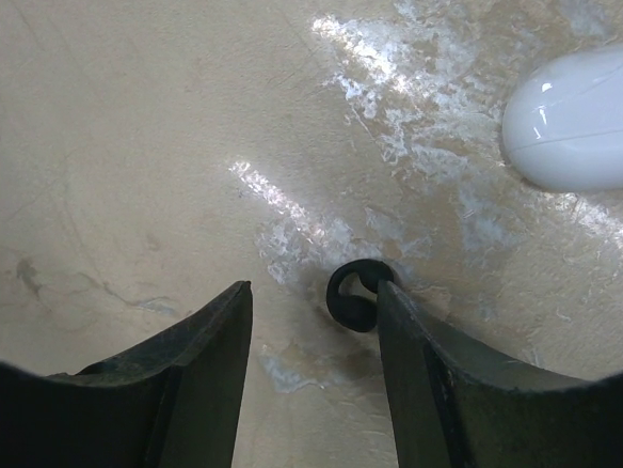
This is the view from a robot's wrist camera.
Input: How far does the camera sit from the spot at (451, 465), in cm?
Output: Around 6.8 centimetres.
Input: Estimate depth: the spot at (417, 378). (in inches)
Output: The camera is 3.4 inches from the spot at (417, 378).
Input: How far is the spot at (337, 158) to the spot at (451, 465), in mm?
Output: 117 millimetres or so.
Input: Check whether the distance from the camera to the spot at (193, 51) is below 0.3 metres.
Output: Yes
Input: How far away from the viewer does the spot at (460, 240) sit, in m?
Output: Somewhere near 0.147 metres.
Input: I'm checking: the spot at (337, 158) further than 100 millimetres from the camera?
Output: Yes
